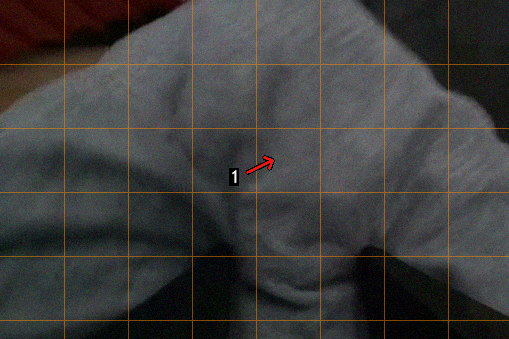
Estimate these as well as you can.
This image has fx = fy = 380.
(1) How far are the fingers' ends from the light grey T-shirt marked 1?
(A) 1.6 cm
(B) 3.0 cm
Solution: (B) 3.0 cm
